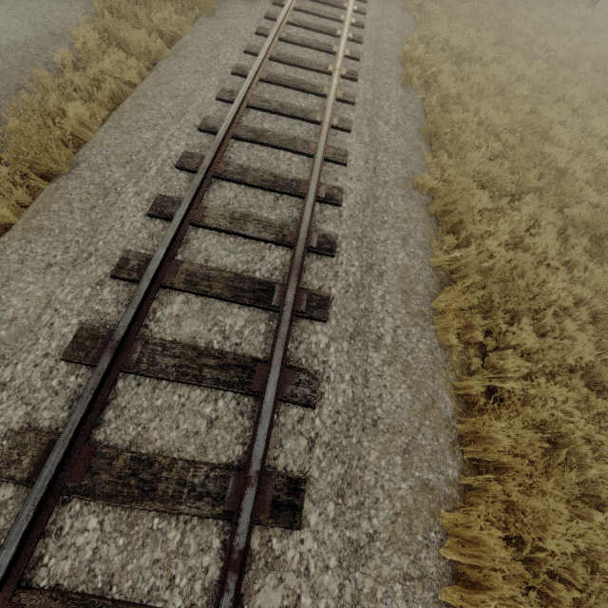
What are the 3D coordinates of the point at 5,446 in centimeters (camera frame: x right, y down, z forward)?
(-249, 119, 254)

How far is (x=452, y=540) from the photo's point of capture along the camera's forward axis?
285cm

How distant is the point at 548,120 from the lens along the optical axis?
7.62 m

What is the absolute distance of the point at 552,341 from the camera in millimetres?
4355

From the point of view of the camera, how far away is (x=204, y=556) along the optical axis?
2.39 metres

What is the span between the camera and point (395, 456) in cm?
312

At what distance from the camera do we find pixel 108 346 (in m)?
2.84

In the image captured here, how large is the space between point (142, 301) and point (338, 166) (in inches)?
147

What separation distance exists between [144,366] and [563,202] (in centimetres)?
837

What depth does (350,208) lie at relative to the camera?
4.61m

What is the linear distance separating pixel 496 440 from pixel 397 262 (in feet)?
8.20

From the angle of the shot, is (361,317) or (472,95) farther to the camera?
(472,95)

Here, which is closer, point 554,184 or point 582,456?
point 582,456

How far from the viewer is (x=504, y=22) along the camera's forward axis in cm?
1126

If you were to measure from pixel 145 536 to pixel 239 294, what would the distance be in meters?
2.31

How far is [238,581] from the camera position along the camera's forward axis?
229 centimetres

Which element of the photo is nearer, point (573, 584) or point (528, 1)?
point (573, 584)

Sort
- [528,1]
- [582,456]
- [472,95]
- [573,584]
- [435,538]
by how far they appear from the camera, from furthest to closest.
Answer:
[528,1]
[472,95]
[582,456]
[573,584]
[435,538]

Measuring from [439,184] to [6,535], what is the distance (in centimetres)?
709

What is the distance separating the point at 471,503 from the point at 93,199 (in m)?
5.91

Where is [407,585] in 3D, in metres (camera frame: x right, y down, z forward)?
(0.89, 2.43, 2.62)

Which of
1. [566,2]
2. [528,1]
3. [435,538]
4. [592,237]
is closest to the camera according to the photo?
[435,538]

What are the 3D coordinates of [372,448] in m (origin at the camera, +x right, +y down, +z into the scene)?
(0.71, 1.49, 3.12)
